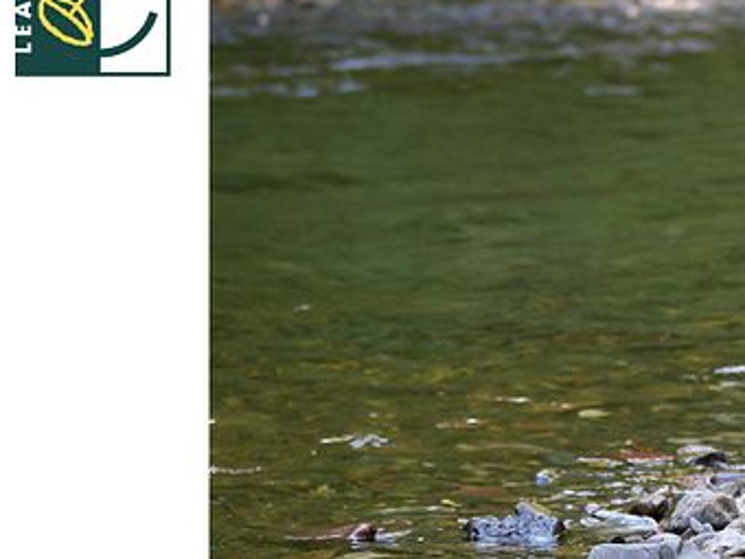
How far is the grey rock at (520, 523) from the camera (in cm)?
800.4
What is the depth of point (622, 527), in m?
8.060
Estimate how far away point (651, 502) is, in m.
8.217
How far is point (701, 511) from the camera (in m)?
7.848
